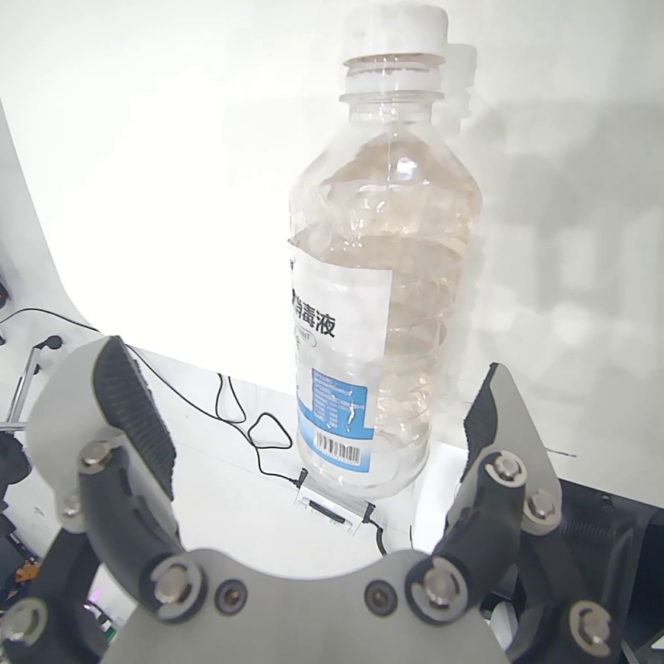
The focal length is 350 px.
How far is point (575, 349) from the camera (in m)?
0.151
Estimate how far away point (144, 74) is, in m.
0.169
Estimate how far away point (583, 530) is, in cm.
57.6
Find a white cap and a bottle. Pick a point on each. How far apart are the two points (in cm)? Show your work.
White cap: at (396, 28), depth ≈ 7.9 cm
Bottle: at (382, 211), depth ≈ 9.7 cm
Offset in the image plane ≈ 3.8 cm
Depth offset = 9.7 − 7.9 = 1.8 cm
Total distance = √(offset in the image plane² + depth offset²) = √(3.8² + 1.8²) = 4.2 cm
